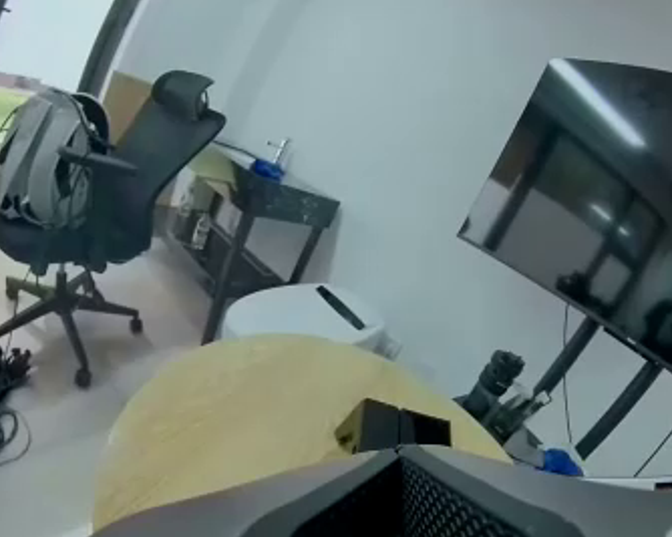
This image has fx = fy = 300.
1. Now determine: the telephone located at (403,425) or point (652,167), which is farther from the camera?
Point (652,167).
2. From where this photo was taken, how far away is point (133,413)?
261 mm.
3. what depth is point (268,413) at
341 mm.
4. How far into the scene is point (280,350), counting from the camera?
461 mm.
